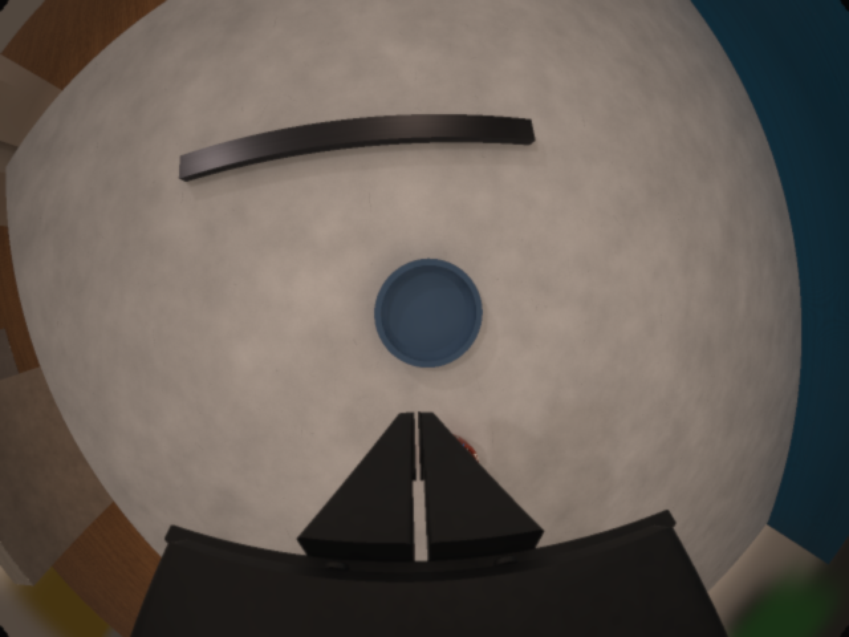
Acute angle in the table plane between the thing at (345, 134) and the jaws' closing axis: 5 degrees
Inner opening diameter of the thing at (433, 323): 0.063 metres
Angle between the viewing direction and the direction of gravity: 11 degrees
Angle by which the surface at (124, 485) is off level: 0 degrees
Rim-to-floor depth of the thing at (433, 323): 0.009 metres
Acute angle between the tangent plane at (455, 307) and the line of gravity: 90 degrees
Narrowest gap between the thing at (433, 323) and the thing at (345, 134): 0.084 metres
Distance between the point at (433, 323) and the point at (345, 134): 0.141 metres
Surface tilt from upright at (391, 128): 90 degrees
